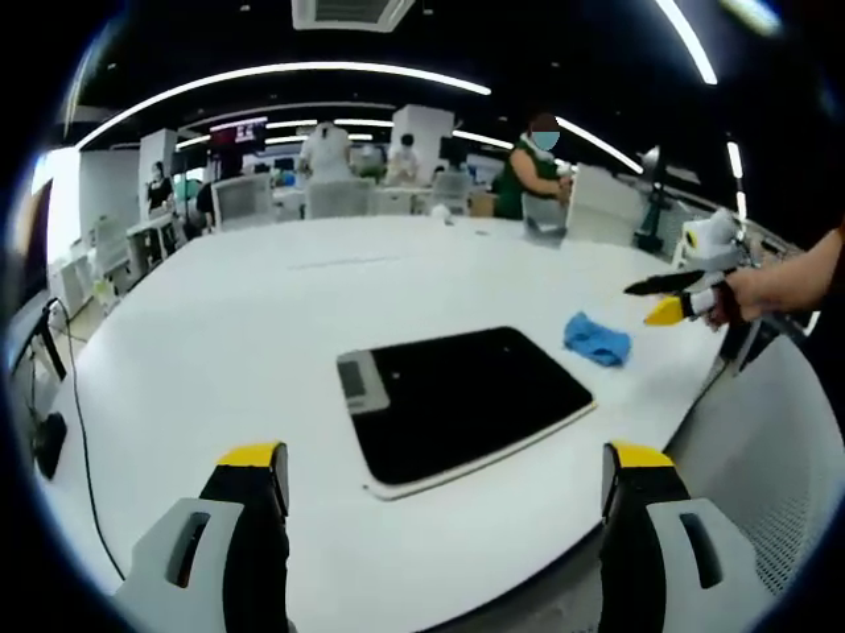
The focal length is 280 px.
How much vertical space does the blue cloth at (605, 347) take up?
3cm.
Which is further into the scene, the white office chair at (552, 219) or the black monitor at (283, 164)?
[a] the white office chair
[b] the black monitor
[b] the black monitor
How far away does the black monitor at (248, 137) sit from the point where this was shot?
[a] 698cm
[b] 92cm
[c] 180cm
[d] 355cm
[c] 180cm
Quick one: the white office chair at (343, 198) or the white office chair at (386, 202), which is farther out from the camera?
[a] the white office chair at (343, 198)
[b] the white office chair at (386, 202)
[b] the white office chair at (386, 202)
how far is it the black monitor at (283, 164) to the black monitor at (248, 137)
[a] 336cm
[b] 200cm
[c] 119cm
[a] 336cm
